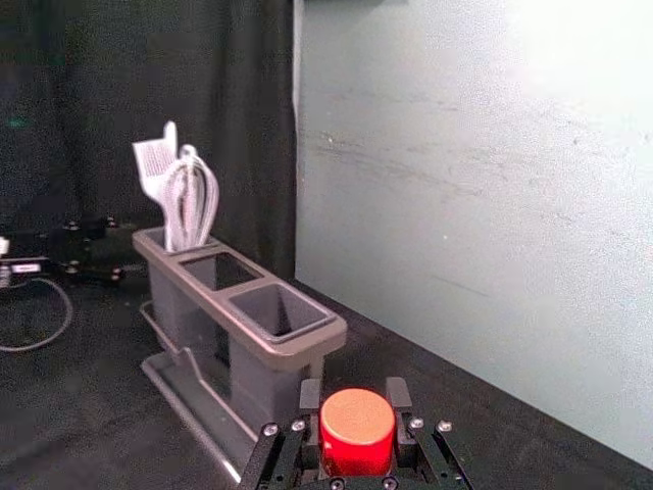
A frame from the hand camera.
further back: the spot at (514, 464) or the spot at (18, 252): The spot at (18, 252)
the spot at (391, 88) camera range: 79.4 centimeters
nearer item, the spot at (100, 308) vs the spot at (564, 204): The spot at (100, 308)
measured distance the spot at (15, 187) to the spot at (564, 204): 96.8 centimeters
the spot at (15, 187) distance from lens: 74.6 centimeters
the spot at (58, 172) camera depth: 78.5 centimeters
